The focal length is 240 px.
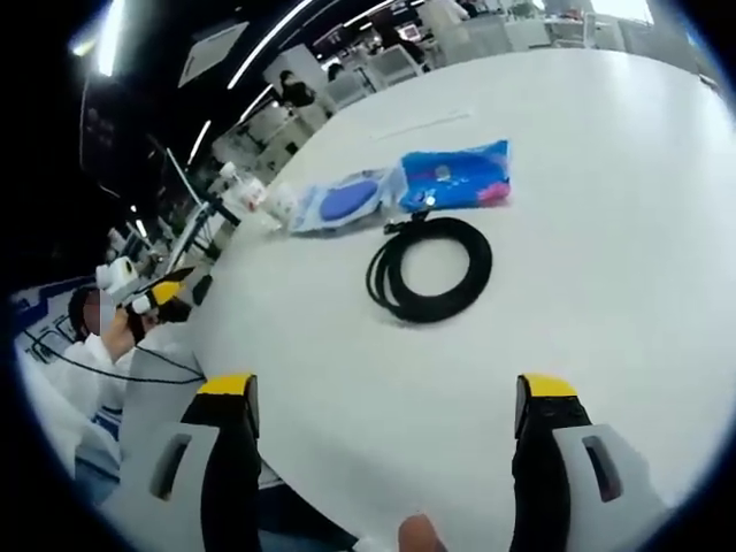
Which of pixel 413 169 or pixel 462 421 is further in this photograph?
pixel 413 169

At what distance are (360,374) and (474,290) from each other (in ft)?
0.375

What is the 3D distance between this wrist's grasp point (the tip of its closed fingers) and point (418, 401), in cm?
4.8

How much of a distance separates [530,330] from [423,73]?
2.803 metres

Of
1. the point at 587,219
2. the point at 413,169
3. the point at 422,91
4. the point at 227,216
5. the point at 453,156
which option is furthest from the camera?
the point at 227,216

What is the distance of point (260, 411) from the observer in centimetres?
22.1

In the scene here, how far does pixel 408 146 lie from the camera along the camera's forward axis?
0.376 meters

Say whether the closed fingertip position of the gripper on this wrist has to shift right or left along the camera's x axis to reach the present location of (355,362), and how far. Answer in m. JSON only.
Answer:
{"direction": "left", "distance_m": 0.033}

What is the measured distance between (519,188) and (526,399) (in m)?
0.208

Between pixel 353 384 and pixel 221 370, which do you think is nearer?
pixel 353 384

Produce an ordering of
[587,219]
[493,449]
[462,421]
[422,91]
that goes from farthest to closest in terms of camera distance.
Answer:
[422,91], [587,219], [462,421], [493,449]

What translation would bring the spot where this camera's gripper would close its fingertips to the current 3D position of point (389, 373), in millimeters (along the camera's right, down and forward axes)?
(-5, 25, 50)

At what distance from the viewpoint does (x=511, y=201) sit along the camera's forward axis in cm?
20.6

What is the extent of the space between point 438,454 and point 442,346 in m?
0.080

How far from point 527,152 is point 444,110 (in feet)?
0.841

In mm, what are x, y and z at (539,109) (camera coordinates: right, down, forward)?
(250, -252, 259)

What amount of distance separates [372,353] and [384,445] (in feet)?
0.258

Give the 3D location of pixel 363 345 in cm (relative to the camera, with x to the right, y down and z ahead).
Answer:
(-1.5, 6.6, 20.5)

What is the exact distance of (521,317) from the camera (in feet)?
0.483

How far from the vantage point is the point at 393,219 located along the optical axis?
28.2 cm

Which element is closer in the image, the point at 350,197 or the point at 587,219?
the point at 587,219

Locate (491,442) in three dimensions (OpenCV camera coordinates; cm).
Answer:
(6.8, 10.7, 11.1)

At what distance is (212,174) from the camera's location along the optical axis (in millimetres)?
3671

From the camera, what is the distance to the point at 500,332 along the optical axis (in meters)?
0.150

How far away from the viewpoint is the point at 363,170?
15.11 inches

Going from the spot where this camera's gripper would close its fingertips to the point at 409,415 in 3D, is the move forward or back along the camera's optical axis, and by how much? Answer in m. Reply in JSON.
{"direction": "forward", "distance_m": 0.022}

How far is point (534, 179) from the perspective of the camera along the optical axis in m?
0.203
